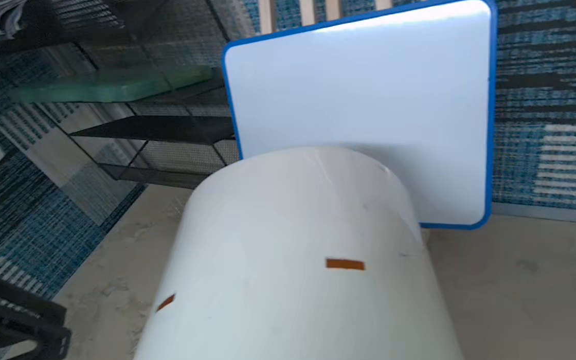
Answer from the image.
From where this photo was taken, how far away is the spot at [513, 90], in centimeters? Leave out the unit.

38.2

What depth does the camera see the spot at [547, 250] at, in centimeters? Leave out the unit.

38.9

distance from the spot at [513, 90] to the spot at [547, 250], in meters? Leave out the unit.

0.184

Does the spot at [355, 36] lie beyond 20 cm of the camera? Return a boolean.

True

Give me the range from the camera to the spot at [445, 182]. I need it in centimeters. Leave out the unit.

34.6

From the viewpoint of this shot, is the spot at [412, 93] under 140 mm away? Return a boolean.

False

